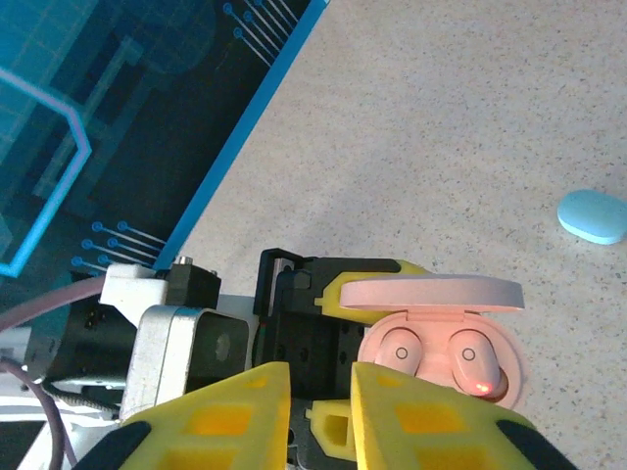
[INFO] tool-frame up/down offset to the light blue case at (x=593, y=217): down by 63 millimetres
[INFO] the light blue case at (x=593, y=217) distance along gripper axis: 250 millimetres
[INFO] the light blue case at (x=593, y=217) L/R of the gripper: right
